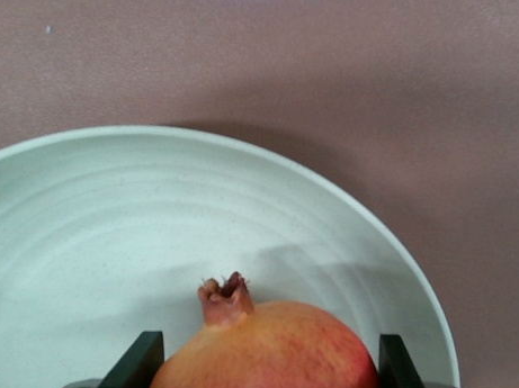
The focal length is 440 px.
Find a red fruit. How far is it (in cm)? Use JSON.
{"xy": [276, 379], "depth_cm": 11.1}
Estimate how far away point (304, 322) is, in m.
0.13
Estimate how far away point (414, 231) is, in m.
0.18
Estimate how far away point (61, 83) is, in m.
0.16
